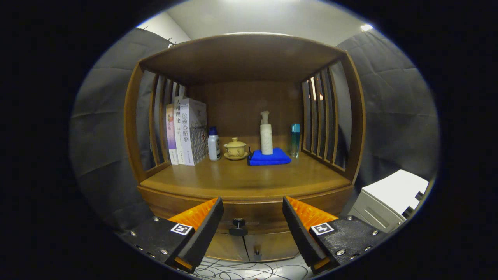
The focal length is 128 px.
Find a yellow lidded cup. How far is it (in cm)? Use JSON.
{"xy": [235, 148], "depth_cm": 42.4}
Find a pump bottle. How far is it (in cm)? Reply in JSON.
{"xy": [266, 136], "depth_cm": 45.8}
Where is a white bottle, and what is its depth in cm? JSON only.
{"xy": [213, 145], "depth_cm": 42.0}
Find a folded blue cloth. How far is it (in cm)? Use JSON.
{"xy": [269, 157], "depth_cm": 40.5}
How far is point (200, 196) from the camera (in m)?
0.220
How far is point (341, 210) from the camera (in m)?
0.217
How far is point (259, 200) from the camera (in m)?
0.215
